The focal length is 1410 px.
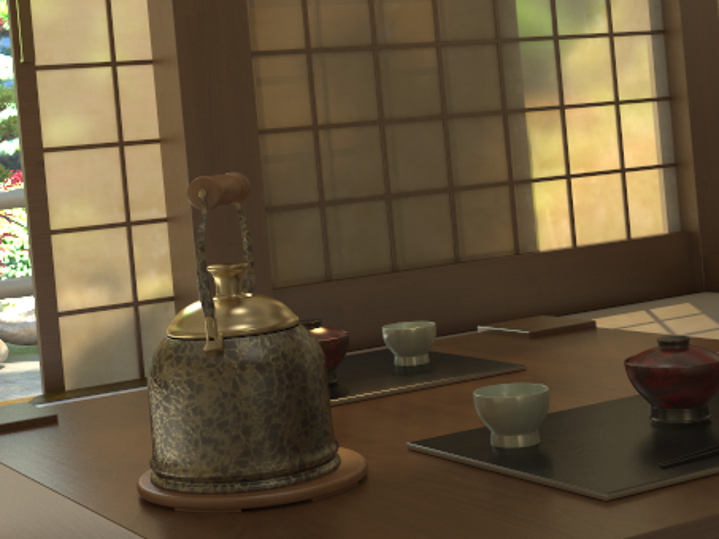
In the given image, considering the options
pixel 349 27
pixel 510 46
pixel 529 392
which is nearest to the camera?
pixel 529 392

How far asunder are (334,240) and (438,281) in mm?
405

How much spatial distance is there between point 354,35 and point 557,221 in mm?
1041

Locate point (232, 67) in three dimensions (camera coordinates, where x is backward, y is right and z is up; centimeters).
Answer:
(-429, -39, 62)

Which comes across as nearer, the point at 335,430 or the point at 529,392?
the point at 529,392

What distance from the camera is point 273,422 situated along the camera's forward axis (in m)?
1.27

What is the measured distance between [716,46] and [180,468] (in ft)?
14.6

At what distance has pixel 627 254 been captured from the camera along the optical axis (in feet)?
17.0

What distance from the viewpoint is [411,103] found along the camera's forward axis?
4741 millimetres

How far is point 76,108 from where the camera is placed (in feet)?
13.9

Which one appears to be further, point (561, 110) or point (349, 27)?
point (561, 110)

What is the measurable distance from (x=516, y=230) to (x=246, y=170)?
3.68 ft

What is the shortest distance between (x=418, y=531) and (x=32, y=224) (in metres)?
3.21

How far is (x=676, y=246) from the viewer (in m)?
5.31

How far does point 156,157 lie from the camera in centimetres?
438

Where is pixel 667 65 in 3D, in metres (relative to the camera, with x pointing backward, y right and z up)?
(-5.32, 1.15, 0.77)

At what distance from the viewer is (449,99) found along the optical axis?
4822 millimetres

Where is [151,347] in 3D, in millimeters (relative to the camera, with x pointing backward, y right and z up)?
(-4394, -650, -245)

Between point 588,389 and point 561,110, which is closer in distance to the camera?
point 588,389

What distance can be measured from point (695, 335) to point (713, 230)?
1.17 meters

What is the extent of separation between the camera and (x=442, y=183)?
15.8 feet

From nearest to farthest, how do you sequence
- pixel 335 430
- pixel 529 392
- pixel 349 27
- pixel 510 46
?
pixel 529 392 < pixel 335 430 < pixel 349 27 < pixel 510 46

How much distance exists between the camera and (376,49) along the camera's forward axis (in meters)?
4.66
